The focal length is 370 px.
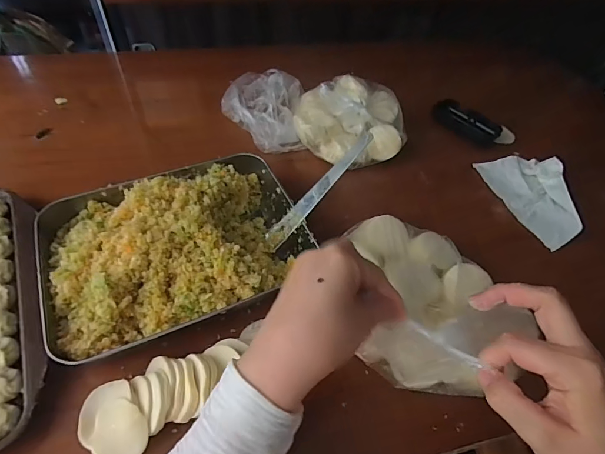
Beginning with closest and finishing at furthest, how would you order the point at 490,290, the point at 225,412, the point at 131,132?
the point at 225,412
the point at 490,290
the point at 131,132

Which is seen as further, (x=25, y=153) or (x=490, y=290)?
(x=25, y=153)

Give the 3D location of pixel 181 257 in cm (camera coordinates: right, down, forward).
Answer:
(-11.5, 2.9, 35.4)

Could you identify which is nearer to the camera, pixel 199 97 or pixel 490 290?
pixel 490 290

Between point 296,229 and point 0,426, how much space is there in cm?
30.0

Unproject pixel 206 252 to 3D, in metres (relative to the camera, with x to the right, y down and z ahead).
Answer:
(-0.091, 0.024, 0.357)

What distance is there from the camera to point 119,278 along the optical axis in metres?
0.333

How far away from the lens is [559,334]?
10.10 inches

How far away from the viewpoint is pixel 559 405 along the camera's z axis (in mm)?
241

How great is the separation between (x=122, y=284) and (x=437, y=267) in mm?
302

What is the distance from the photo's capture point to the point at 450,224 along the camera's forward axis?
0.490 metres

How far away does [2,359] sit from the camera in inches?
12.73

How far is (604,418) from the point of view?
22.8cm

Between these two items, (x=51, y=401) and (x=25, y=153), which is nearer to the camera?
(x=51, y=401)

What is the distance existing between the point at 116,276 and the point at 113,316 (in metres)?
0.035

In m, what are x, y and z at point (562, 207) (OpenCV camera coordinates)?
(0.351, -0.026, 0.504)

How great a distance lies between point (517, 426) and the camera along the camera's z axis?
24.2cm

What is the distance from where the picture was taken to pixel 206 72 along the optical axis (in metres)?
0.907

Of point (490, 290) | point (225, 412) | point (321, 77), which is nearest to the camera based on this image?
point (225, 412)

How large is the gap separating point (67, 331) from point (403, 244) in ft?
1.053

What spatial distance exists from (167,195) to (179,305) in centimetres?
11.8

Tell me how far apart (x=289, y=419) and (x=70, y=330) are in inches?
8.65

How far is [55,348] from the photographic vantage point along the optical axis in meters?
0.312
